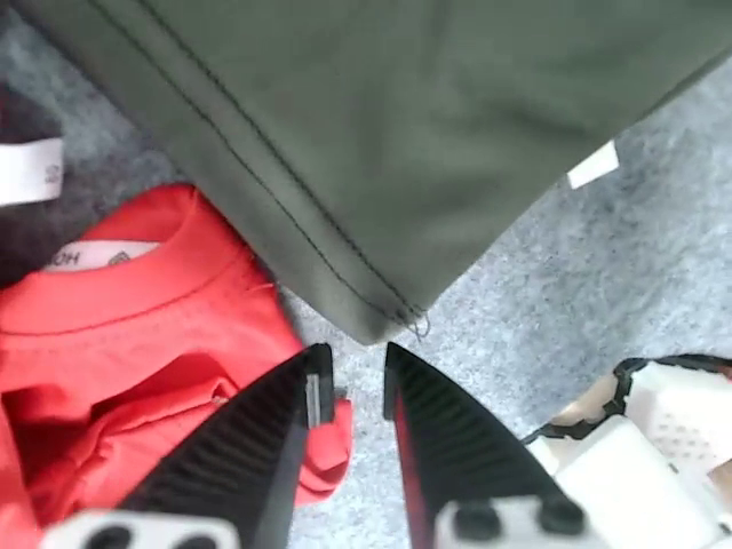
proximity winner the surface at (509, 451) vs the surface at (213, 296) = surface at (509, 451)
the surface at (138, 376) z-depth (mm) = 127
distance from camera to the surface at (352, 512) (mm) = 227
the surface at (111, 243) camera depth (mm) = 118
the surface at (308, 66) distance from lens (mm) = 124
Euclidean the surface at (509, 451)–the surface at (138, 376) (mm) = 89
